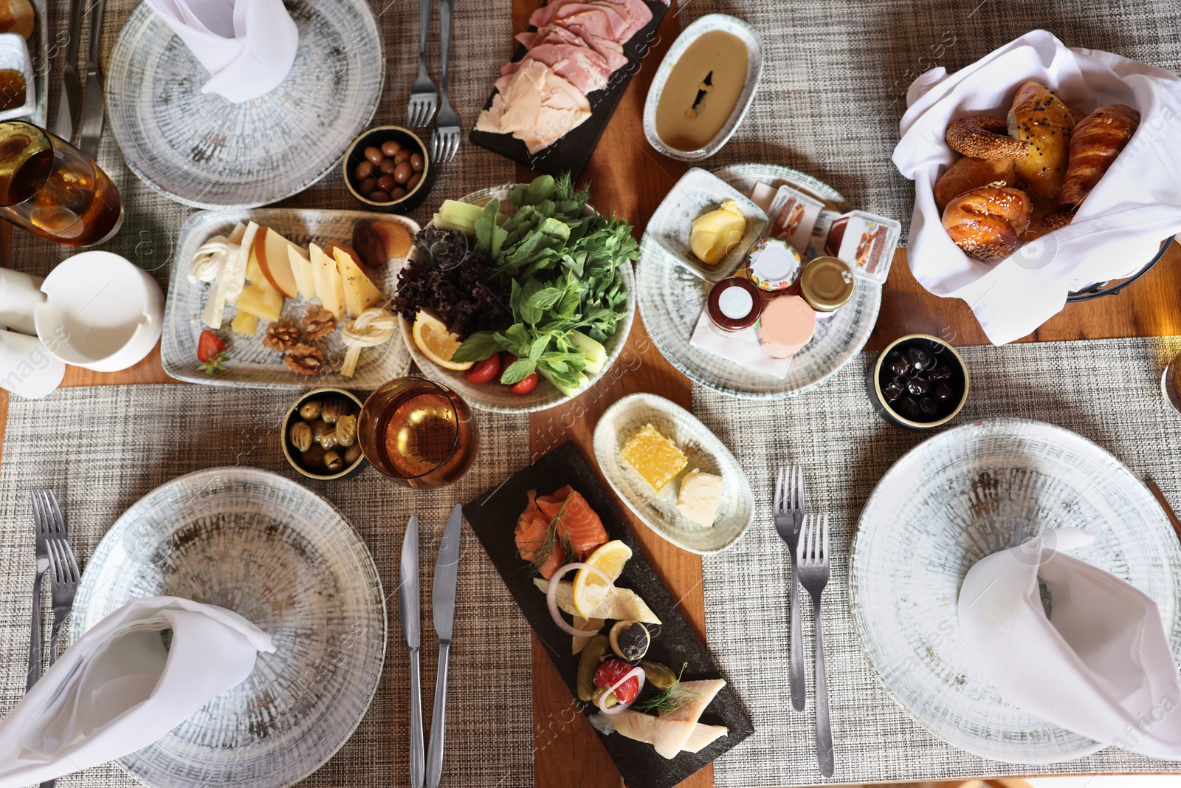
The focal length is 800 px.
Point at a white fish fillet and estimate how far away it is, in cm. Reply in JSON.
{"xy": [657, 729], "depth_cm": 58.5}
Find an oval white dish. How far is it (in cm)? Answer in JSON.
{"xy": [666, 498], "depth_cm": 63.1}
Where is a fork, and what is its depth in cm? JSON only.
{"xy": [816, 588], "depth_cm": 61.1}
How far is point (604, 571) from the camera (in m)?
0.612
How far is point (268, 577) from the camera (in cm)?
61.1
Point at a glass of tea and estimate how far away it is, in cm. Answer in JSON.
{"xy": [417, 433], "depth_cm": 57.8}
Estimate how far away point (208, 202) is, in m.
0.648
